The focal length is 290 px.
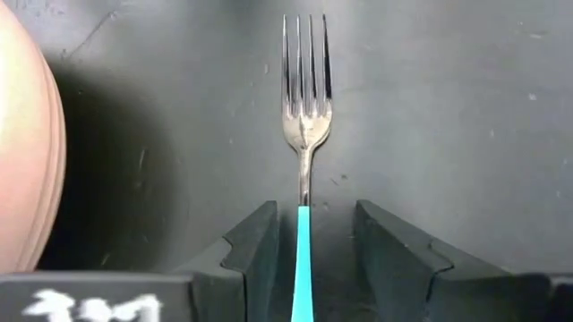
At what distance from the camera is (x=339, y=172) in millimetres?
122

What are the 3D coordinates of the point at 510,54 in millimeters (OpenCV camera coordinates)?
(96, -46, 123)

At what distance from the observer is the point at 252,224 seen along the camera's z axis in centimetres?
8.1

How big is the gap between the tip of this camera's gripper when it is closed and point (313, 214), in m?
0.01

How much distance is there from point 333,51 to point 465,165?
7.6 centimetres

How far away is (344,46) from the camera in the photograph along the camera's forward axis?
0.449ft

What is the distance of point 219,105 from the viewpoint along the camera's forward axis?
0.458ft

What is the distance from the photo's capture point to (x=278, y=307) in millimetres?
112

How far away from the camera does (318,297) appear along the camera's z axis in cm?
11.1

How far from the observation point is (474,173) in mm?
114

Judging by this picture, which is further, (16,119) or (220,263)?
(16,119)

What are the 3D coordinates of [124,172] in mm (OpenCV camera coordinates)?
(-78, 5, 139)

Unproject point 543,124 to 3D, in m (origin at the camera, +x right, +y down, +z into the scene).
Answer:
(0.102, -0.015, 0.114)

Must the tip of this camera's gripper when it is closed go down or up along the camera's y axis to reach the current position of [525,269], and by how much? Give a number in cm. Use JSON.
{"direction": "down", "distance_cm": 2.0}

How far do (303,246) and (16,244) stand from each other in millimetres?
97

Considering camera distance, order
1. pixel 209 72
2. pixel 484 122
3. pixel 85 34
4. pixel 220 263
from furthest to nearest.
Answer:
pixel 85 34 > pixel 209 72 > pixel 484 122 > pixel 220 263

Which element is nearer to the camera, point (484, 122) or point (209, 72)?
point (484, 122)

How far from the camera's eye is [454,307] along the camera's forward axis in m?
0.05

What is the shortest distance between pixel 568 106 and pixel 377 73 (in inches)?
2.96

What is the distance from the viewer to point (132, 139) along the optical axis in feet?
0.47

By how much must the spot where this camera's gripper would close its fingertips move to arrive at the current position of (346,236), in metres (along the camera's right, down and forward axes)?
(0.013, 0.011, 0.006)

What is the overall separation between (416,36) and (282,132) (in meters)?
0.08

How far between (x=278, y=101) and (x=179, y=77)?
0.06 m

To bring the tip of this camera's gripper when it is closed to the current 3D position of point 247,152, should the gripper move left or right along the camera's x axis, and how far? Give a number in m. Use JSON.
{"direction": "left", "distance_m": 0.028}

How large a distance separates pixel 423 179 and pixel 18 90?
153mm

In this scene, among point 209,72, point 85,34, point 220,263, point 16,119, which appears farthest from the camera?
point 85,34
